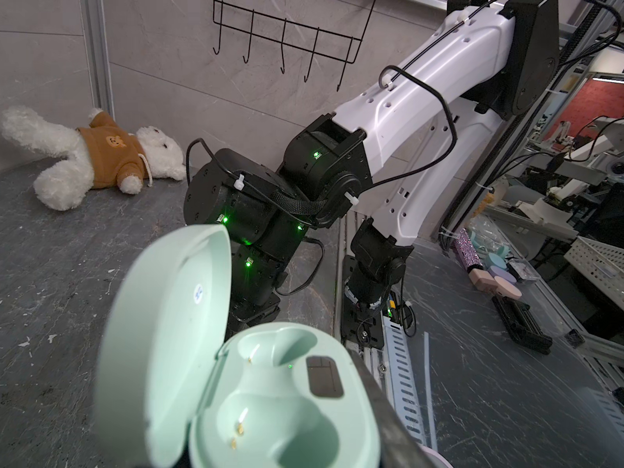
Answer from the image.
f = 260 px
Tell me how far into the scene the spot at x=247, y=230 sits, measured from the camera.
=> 227 millimeters
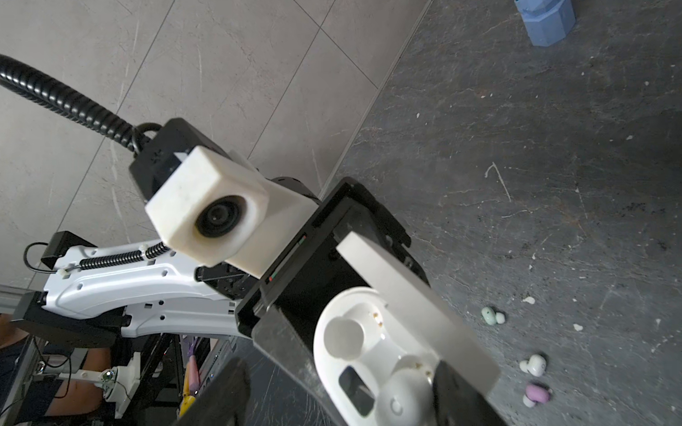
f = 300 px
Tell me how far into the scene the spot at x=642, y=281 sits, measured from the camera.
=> 313 millimeters
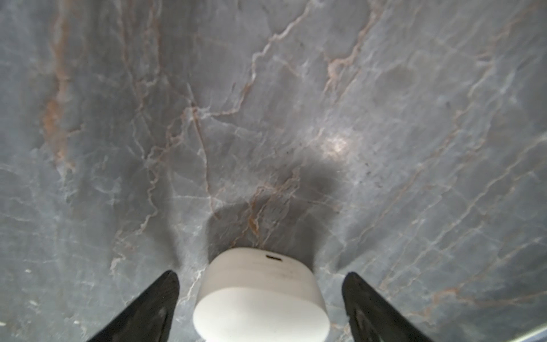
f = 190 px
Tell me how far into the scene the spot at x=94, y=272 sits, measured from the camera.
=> 102 millimeters
